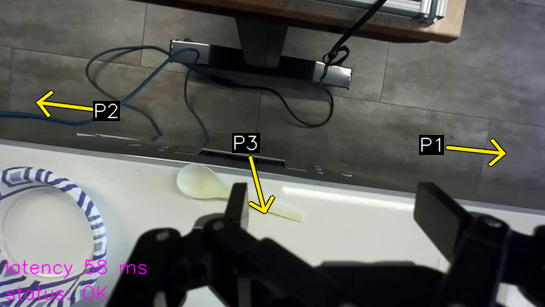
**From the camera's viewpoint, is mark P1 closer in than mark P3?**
nope

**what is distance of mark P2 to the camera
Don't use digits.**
one thousand two hundred four millimetres

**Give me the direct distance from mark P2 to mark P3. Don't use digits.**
one thousand two hundred sixty-eight millimetres

